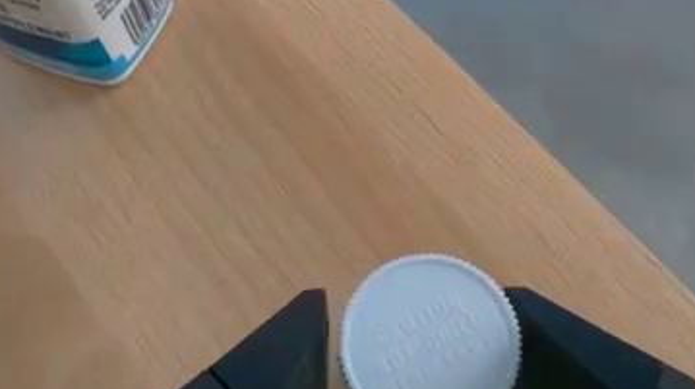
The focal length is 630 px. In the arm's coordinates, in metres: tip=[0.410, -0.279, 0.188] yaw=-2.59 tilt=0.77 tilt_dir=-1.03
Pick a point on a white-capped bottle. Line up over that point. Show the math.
White-capped bottle: pixel (432, 347)
Going straight down, the gripper lands at: (427, 314)
Error right in the picture: about -0.002 m
Error up in the picture: about -0.011 m
Picture right, in the arm's axes = (cos(yaw), sin(yaw)) = (cos(-2.59), sin(-2.59)) = (-0.852, -0.524)
Picture up, in the arm's axes = (-sin(yaw), cos(yaw)) = (0.524, -0.852)
Move = error right * picture right + error up * picture up = -0.002 * (-0.852, -0.524) + (-0.011) * (0.524, -0.852) = (-0.004, 0.010) m
New position = tip + move = (0.410, -0.279) + (-0.004, 0.010) = (0.406, -0.269) m
Distance to move = sqrt((-0.004)^2 + 0.010^2) = 0.011 m
Lined up before moving (within 0.02 m)? 0.011 < 0.02, so yes
